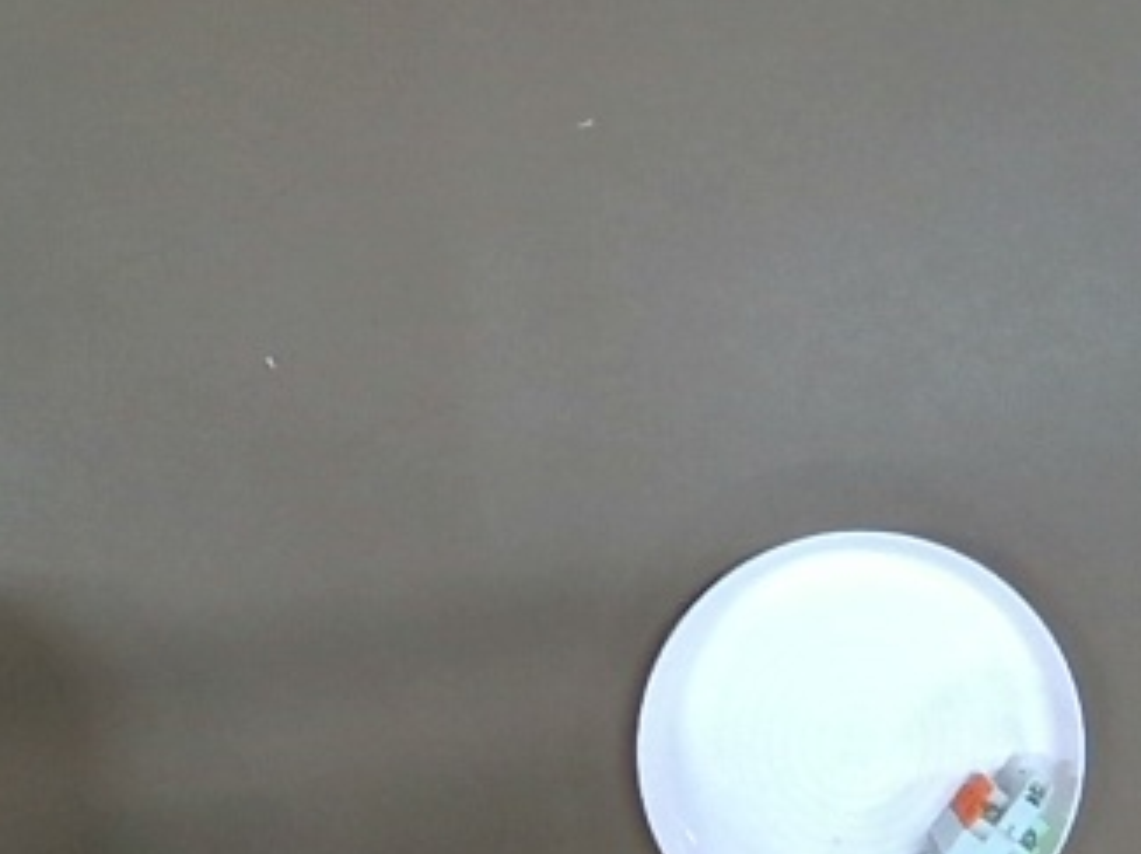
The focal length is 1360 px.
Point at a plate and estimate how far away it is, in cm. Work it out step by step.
Position in the image: (859, 670)
Edge pixels: (638, 750), (1083, 750)
Span in the image = 1083 - 638 = 445 px
Physical span ≈ 18.4 cm
Distance = focal length × physical span / span in the image = 1360 × 18.4 / 445 = 56.2 cm
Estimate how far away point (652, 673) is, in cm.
56.9
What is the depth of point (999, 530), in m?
0.57
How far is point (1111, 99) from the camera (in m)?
0.56
